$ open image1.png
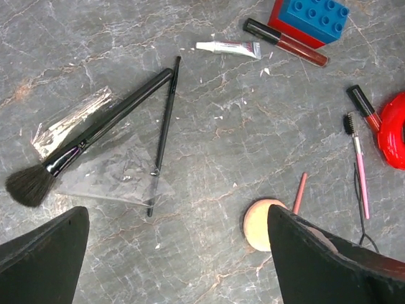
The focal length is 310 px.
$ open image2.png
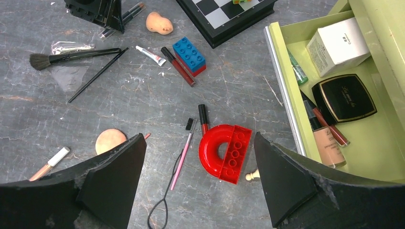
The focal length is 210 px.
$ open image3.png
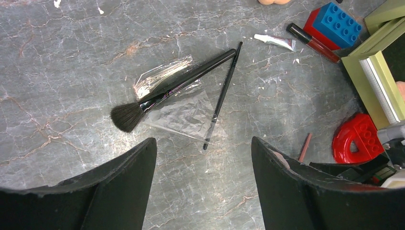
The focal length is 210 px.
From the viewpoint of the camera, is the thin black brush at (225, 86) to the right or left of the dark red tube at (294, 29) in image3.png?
left

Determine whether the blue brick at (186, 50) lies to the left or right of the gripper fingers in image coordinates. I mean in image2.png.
left

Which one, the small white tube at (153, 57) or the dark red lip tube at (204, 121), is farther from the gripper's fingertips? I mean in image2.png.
the small white tube

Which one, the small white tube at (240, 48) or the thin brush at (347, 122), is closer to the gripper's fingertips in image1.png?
the small white tube

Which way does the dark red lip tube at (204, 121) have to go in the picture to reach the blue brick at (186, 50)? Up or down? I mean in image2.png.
up

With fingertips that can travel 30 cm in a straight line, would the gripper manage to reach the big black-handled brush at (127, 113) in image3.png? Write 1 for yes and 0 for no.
1

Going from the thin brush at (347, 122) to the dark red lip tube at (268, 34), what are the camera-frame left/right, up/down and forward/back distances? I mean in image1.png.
left 10.6 cm, up 8.3 cm and back 4.3 cm

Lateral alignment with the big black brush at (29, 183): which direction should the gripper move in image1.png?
left

